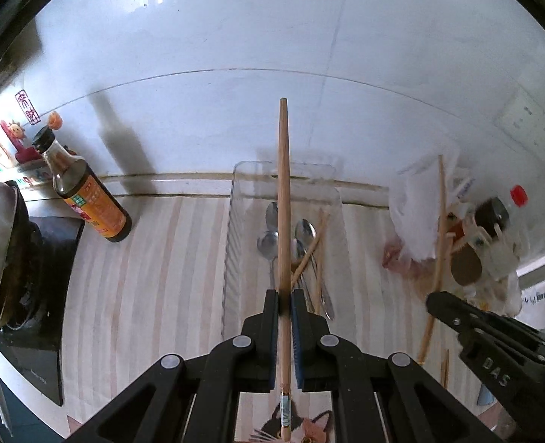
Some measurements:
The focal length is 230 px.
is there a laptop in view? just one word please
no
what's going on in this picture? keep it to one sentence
a black gripper is holding a long wooden stick over a striped surface, with a clear tray of spoons and some bottles around it.
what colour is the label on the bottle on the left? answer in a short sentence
the label is mostly orange.
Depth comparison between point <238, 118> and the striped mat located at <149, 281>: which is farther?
The striped mat located at <149, 281>
